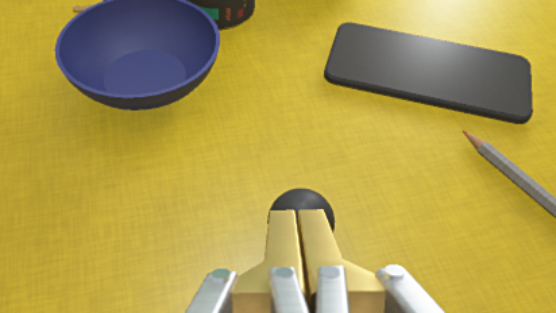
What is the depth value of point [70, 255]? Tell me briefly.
Estimated at 32.2 centimeters.
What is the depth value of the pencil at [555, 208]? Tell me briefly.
Estimated at 35.6 centimeters.
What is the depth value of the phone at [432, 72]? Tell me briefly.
Estimated at 43.4 centimeters.
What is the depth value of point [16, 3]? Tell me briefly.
Estimated at 47.8 centimeters.
